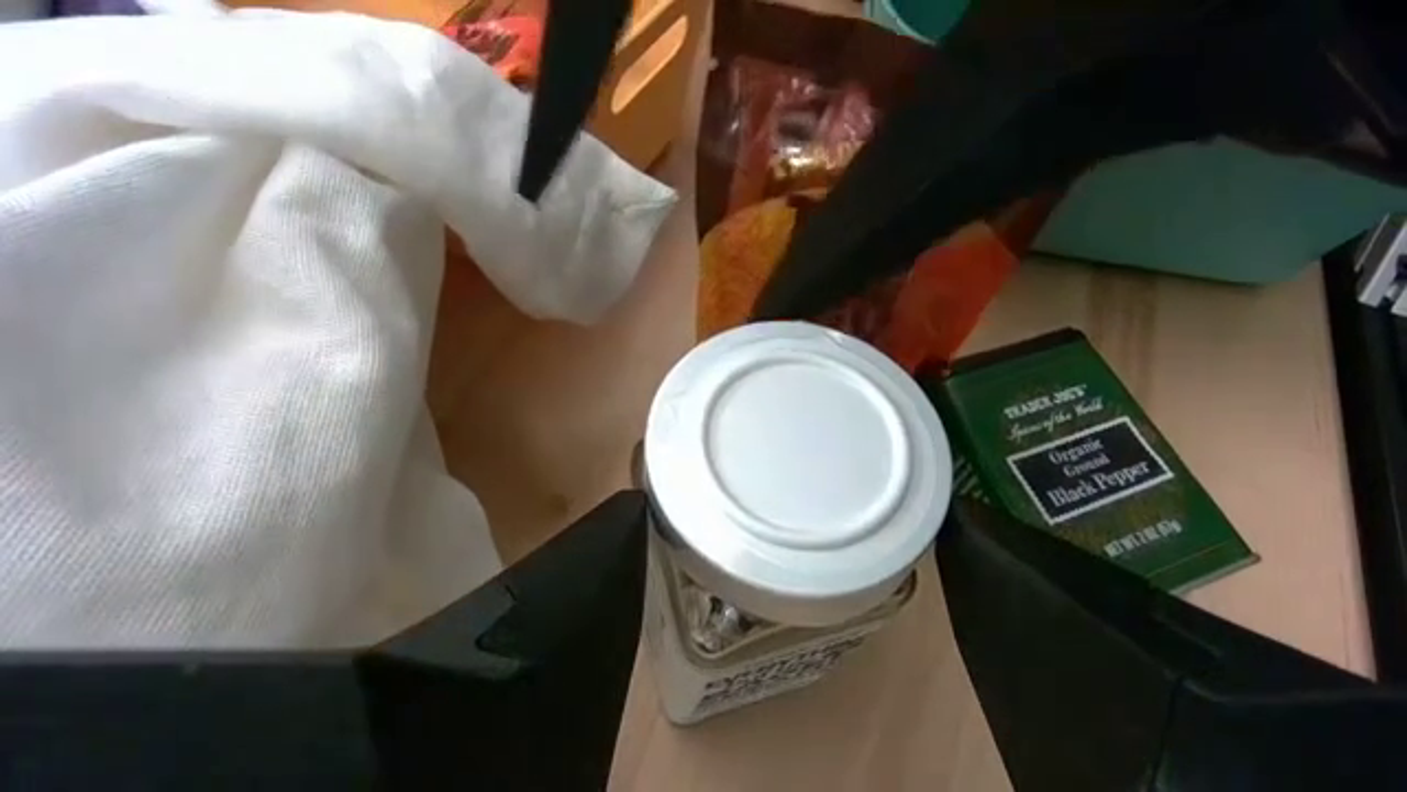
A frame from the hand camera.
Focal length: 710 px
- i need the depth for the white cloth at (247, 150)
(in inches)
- 4.2 inches.
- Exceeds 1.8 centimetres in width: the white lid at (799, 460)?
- Yes.
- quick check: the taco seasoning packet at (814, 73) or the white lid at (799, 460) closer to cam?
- The white lid.
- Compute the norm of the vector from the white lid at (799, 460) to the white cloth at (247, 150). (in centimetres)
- 9.5 centimetres.
